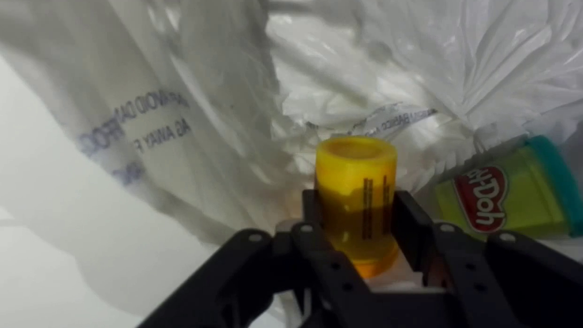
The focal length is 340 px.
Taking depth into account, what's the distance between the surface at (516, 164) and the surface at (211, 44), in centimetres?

roughly 15.5 cm

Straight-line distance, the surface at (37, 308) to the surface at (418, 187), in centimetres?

roughly 32.7 cm

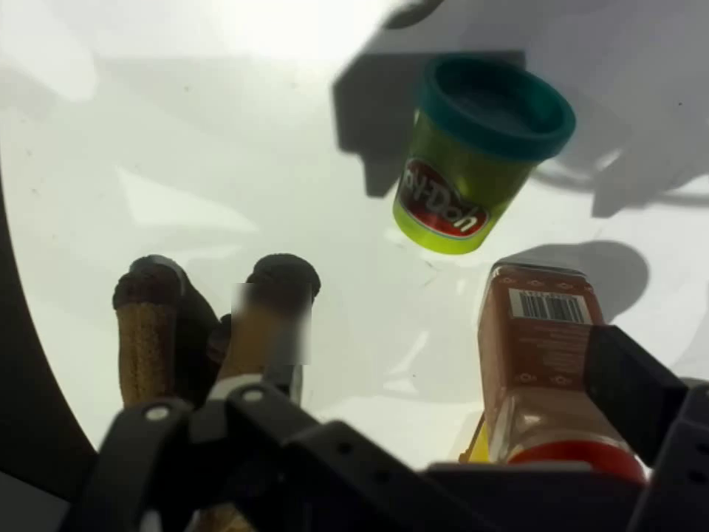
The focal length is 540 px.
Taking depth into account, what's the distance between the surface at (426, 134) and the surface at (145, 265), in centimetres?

roughly 16.5 cm

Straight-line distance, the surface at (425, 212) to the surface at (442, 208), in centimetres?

roughly 0.7 cm

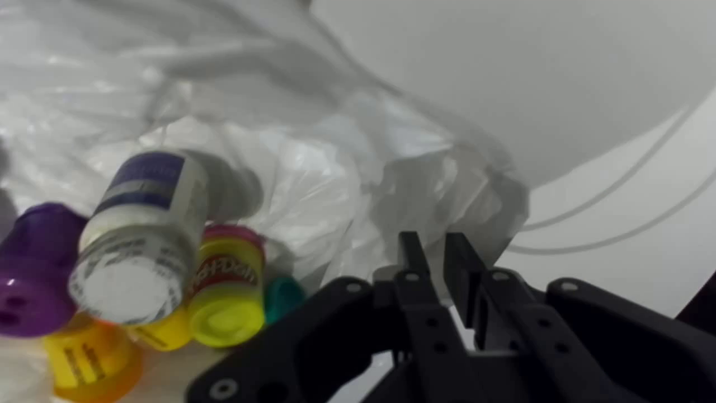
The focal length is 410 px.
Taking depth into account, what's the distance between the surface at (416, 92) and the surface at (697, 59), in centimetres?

roughly 17.0 cm

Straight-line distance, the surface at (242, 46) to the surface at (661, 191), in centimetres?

roughly 30.5 cm

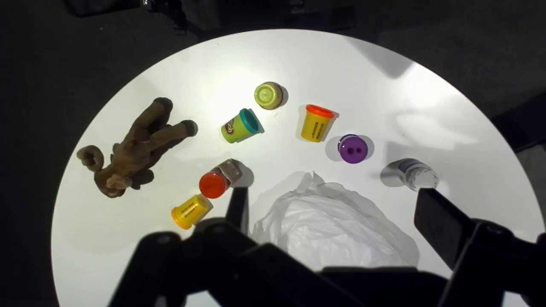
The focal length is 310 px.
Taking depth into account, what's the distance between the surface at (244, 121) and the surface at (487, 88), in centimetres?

roughly 118.6 cm

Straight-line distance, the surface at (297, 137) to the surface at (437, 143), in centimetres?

roughly 24.4 cm

